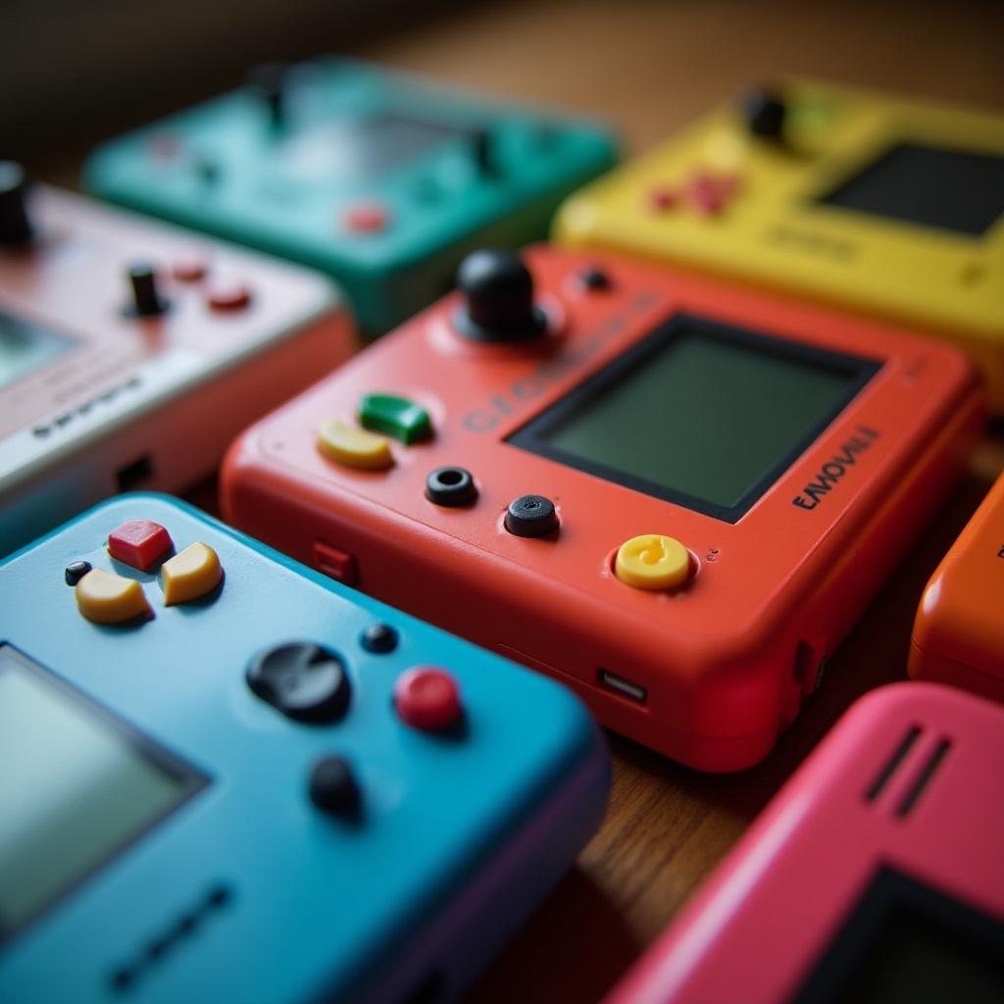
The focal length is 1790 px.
At its longest, the lcd screen near 699,415 measures roughly 0.059 m.
Along the camera's viewing axis, the handheld game console near 625,481 is 0.266 m out.
The z-distance from the camera to the button cluster near 141,557 is 0.248 m.
When sizing up the button cluster near 141,557 and the handheld game console near 625,481, the larger one is the handheld game console.
The actual length of the screen bezel near 659,344 is close to 0.062 m.
From one end to the other, the teal plastic casing near 353,171 is roughly 0.106 m.
In camera coordinates, the screen bezel near 659,344 has a depth of 0.303 m.
